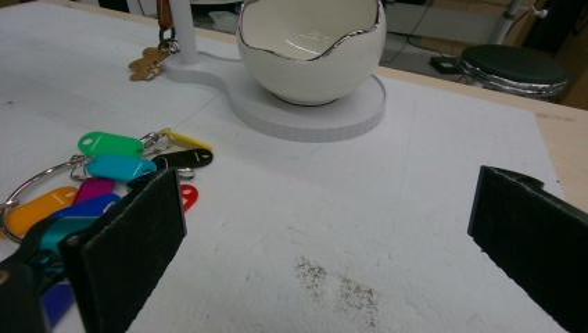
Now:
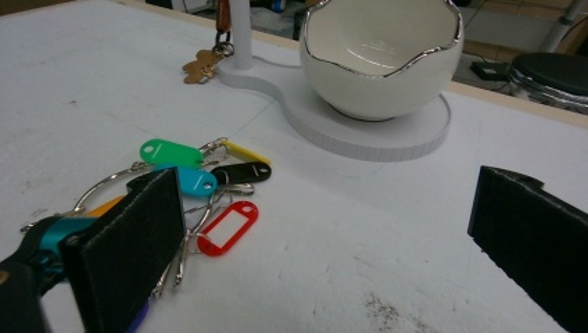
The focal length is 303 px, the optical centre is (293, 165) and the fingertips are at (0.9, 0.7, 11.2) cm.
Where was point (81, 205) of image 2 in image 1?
[14, 198]
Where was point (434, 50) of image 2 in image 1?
[356, 33]
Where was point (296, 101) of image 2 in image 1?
[239, 92]
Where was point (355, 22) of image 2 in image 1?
[291, 14]
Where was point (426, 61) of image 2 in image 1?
[350, 44]
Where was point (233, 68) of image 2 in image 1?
[180, 64]
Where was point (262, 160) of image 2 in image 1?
[205, 147]
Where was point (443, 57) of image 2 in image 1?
[366, 40]
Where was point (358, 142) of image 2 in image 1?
[296, 125]
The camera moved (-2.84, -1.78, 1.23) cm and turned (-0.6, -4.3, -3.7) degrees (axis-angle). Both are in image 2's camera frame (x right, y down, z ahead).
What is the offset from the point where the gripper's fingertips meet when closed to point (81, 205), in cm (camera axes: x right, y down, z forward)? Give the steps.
Match in image 1: (14, 198)
Lens distortion: small
Without the rotation = (14, 198) rotated by (0.6, 4.3, 3.7) degrees = (52, 177)
Shift in x = 52 - 81 = -29 px
Pixels from centre = 52 - 293 = -241 px
Depth = (focal length * move right - pixels from centre * move ahead) / shift = (303 * (-2.84) - (-241) * 1.23) / (-29) = (-860.52 - (-296.43)) / (-29) = -564.09 / (-29) = 19.5 cm
Right of the camera ≈ -13.8 cm
Down from the camera ≈ 2.6 cm
Offset = (right, down, depth) - fingertips = (-13.8, 2.6, 19.5) - (0.9, 0.7, 11.2) = (-14.7, 1.9, 8.3) cm
Between the fingers? no
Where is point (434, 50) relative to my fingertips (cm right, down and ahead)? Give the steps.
Match in image 1: (356, 33)
Lens distortion: small
Without the rotation = (356, 33) rotated by (0.6, 4.3, 3.7) degrees = (389, 32)
Shift in x = 389 - 434 = -45 px
Pixels from centre = 389 - 293 = 96 px
Depth = (focal length * move right - pixels from centre * move ahead) / shift = (303 * (-2.84) - 96 * 1.23) / (-45) = (-860.52 - 118.08) / (-45) = -978.6 / (-45) = 21.7 cm
Right of the camera = (x - centre x) * depth / focal length = (434 - 293) * 21.7 / 303 = 10.1 cm
Down from the camera = (y - centre y) * depth / focal length = (50 - 165) * 21.7 / 303 = -8.2 cm
Offset = (right, down, depth) - fingertips = (10.1, -8.2, 21.7) - (0.9, 0.7, 11.2) = (9.2, -8.9, 10.5) cm
Between the fingers? no
